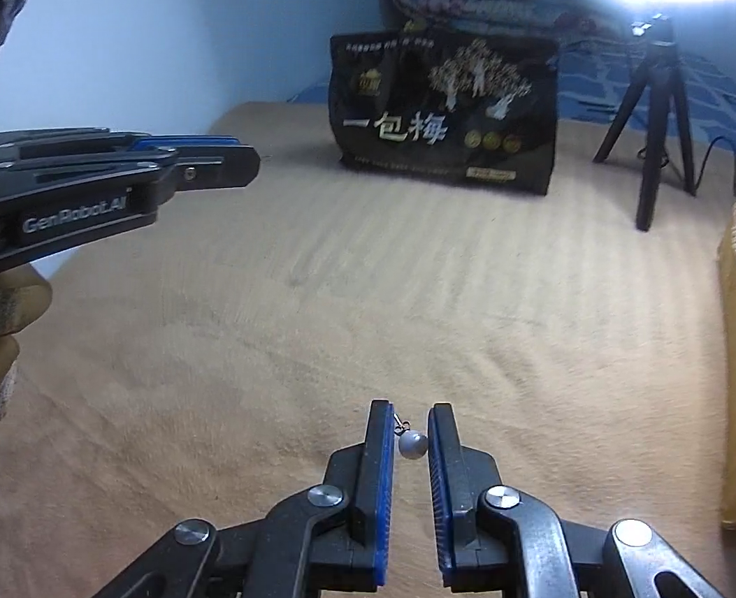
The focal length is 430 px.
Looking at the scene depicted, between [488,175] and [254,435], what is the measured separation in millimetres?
309

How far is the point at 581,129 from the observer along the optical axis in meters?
0.487

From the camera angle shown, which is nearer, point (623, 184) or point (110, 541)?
point (110, 541)

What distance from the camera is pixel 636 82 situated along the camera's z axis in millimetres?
322

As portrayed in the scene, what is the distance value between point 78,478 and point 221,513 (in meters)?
0.123

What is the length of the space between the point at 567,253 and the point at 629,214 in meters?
0.100

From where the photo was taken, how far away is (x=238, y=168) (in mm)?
168

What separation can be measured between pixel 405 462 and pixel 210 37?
664 millimetres

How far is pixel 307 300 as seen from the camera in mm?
323

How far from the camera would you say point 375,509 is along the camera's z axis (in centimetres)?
7.6

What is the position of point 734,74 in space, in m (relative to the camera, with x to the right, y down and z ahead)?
(1.329, -0.847, 0.986)

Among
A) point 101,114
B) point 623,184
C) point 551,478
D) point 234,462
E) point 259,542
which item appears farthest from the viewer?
point 101,114

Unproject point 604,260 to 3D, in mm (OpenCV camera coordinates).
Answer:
(190, -32, 308)

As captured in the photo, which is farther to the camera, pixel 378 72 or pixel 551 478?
pixel 378 72

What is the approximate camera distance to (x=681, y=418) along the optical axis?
0.656 feet

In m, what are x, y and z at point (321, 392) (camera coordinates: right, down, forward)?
(-0.029, 0.058, 0.262)

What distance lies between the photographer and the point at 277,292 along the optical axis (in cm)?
33.4

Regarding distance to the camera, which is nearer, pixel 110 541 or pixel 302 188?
pixel 110 541

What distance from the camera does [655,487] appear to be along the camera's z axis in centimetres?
17.6

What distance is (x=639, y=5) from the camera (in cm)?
25.3

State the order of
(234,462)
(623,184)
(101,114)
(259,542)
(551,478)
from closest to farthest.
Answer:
1. (259,542)
2. (551,478)
3. (234,462)
4. (623,184)
5. (101,114)

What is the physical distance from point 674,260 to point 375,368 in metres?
0.265

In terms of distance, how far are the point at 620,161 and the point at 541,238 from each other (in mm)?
204
